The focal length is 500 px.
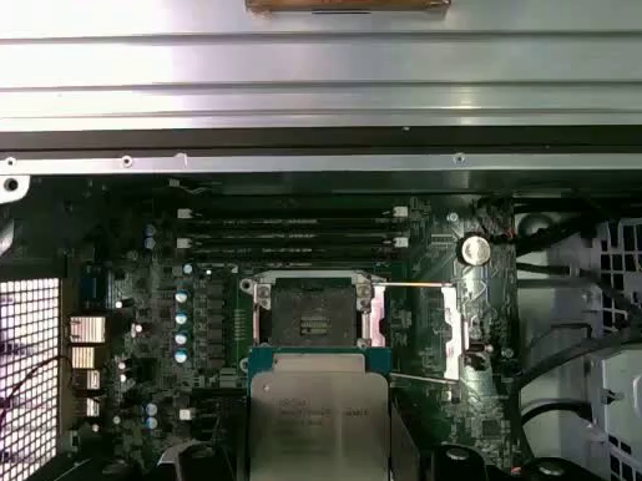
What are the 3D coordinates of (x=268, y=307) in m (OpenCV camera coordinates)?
(-0.037, 0.046, 0.346)

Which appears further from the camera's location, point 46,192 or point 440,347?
point 440,347

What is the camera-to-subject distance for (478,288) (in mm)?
355

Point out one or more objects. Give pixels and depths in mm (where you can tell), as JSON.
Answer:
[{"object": "thin wire lever", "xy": [418, 284]}, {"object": "cpu cover", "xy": [451, 328], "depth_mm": 309}]

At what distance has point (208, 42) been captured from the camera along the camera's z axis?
37.1 cm

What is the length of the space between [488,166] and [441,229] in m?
0.151

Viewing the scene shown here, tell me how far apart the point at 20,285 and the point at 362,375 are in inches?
8.23

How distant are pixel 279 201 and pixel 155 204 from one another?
9.0cm

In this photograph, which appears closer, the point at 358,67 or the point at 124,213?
the point at 124,213

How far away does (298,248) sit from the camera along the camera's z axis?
0.349m

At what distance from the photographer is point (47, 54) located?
1.193ft

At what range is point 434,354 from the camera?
1.156ft

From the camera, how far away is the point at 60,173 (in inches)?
7.94

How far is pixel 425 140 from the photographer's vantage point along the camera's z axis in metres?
0.204

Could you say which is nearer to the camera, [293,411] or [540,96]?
[293,411]

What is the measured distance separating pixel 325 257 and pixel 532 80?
0.685 feet

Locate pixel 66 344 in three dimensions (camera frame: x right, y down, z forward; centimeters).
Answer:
(-16.5, 6.8, 31.2)

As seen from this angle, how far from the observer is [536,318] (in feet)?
1.215
